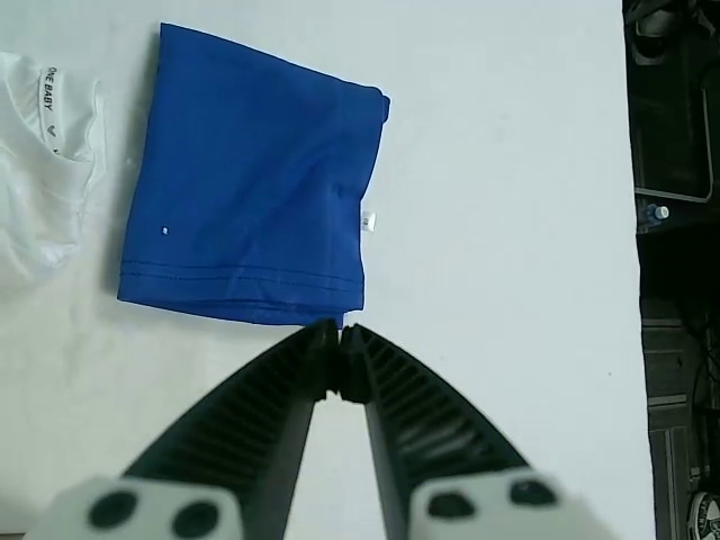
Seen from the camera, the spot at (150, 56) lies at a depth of 30.5 cm.
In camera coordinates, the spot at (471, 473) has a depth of 8.0 cm.
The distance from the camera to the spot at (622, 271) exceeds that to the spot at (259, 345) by 15.2 cm.
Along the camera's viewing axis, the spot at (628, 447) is 44.3 cm out.
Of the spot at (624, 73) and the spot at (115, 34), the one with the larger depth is the spot at (624, 73).
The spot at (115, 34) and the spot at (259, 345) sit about 20.2 cm from each other.
